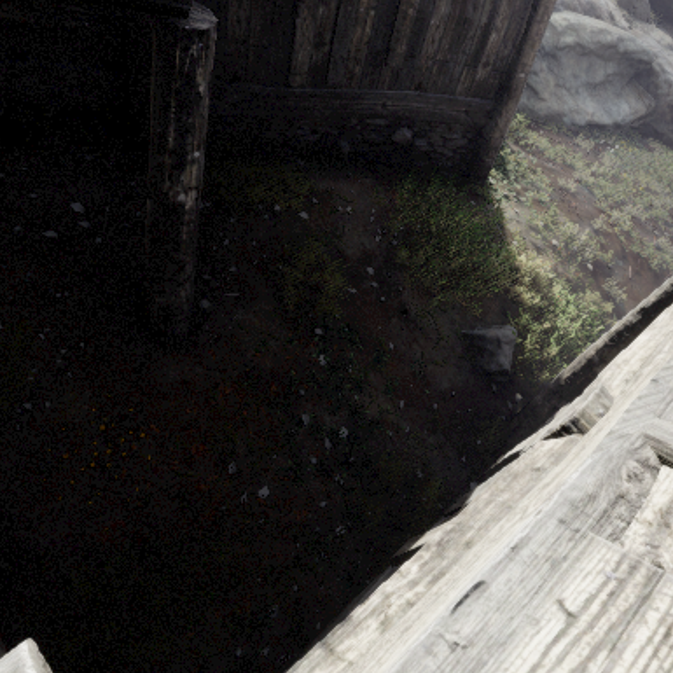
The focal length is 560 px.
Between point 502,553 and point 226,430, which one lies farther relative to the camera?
point 226,430

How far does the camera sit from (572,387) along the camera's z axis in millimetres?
5660

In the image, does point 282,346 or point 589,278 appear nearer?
point 282,346

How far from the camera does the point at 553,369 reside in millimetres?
7431

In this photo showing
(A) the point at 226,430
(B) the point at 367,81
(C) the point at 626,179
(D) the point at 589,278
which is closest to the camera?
(A) the point at 226,430

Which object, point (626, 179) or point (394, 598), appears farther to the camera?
point (626, 179)

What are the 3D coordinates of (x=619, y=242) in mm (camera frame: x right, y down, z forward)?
(5142, -1720, 9436)

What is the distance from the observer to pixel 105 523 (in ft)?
17.2

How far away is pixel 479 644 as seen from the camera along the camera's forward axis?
1464mm

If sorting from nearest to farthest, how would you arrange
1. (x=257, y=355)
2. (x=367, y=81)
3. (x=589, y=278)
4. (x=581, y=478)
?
(x=581, y=478), (x=257, y=355), (x=367, y=81), (x=589, y=278)

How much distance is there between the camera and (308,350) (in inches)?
264

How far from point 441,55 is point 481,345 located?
386 cm

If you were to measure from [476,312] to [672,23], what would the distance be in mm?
16930

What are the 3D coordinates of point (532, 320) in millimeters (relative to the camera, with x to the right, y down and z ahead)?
(2882, -246, 7892)

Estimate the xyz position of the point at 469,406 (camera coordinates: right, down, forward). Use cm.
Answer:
(173, 88, 714)

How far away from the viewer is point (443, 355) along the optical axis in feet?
23.7

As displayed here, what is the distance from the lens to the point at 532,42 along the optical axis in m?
7.03

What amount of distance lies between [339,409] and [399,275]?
2045 millimetres

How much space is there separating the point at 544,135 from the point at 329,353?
25.5 feet

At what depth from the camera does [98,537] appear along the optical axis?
520cm

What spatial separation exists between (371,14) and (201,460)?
17.1ft

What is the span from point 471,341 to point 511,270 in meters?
1.16

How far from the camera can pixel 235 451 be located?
232 inches
